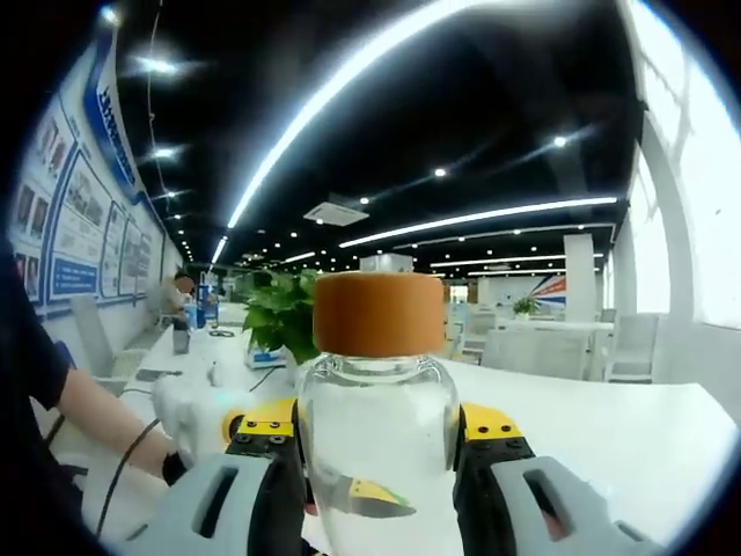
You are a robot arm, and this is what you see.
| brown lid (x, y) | <379, 313> |
